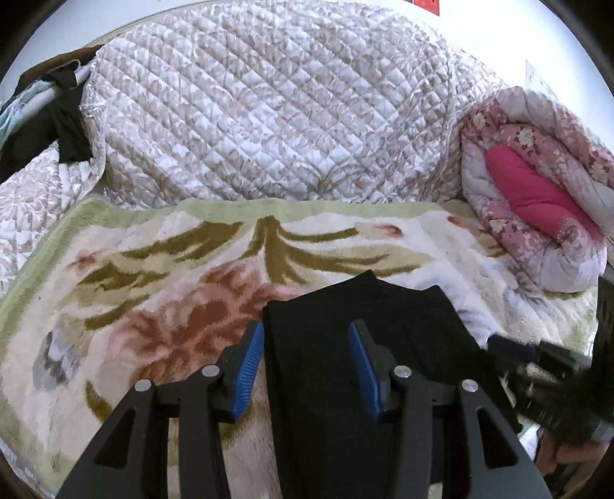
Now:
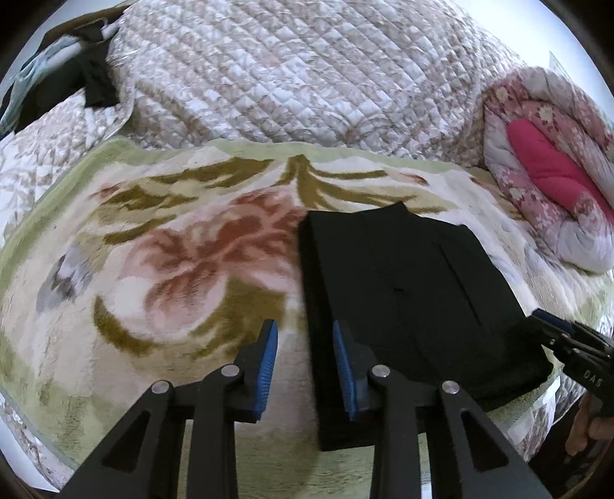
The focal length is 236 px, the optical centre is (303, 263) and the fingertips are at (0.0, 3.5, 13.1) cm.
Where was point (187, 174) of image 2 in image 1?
[157, 246]
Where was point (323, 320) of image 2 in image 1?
[283, 408]
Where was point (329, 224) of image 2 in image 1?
[288, 314]
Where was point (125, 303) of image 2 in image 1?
[112, 387]
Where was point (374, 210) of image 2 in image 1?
[341, 284]
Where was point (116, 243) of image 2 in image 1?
[96, 328]
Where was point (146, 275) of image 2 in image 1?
[127, 360]
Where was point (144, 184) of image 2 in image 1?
[116, 260]
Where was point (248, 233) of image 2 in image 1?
[215, 321]
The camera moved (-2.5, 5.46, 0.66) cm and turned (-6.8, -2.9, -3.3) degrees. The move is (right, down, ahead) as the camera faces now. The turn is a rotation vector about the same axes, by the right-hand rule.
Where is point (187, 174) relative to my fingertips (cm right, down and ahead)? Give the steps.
Match in image 1: (157, 246)
Lens distortion: too large to triangulate
Estimated depth ≈ 27.6 cm
Right of the camera ≈ -15.8 cm
Down from the camera ≈ -12.1 cm
From the fingertips = (right, down, depth) − fingertips = (-15.8, -12.1, 27.6) − (0.0, 3.5, 13.1) = (-15.8, -15.6, 14.5) cm
Between the fingers? no
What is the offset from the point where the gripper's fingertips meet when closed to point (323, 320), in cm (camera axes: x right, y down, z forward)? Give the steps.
Match in image 1: (283, 408)
Lens distortion: too large to triangulate
Estimated depth ≈ 14.9 cm
Right of the camera = (x − centre x) × depth / focal length = (323 − 303) × 14.9 / 236 = 1.3 cm
Down from the camera = (y − centre y) × depth / focal length = (320 − 263) × 14.9 / 236 = 3.6 cm
From the fingertips = (right, down, depth) − fingertips = (1.3, 3.6, 14.9) − (0.0, 3.5, 13.1) = (1.3, 0.1, 1.8) cm
Between the fingers? no
